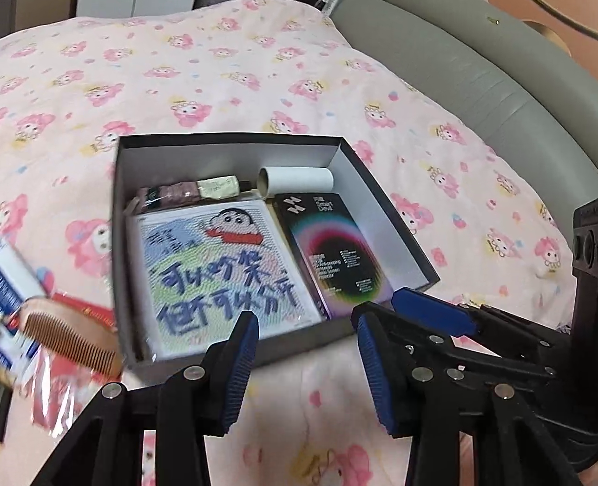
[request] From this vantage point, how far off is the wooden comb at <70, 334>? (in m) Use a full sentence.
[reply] The estimated depth of the wooden comb at <70, 334> from the camera is 0.193 m.
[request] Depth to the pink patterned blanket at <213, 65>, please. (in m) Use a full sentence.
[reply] The pink patterned blanket at <213, 65> appears at a camera distance of 0.601 m.
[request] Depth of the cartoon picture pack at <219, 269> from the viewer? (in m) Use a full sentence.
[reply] The cartoon picture pack at <219, 269> is at a depth of 0.275 m.
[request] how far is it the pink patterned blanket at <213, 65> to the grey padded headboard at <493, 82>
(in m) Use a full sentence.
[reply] The pink patterned blanket at <213, 65> and the grey padded headboard at <493, 82> are 0.786 m apart.
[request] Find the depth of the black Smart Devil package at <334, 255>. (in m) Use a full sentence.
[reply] The black Smart Devil package at <334, 255> lies at roughly 0.337 m from the camera.
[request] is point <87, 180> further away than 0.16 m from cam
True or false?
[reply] True.
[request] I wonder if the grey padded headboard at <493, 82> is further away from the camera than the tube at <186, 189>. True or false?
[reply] True.
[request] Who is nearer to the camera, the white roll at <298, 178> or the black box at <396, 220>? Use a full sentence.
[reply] Looking at the white roll at <298, 178> and the black box at <396, 220>, the camera sits closer to the black box.
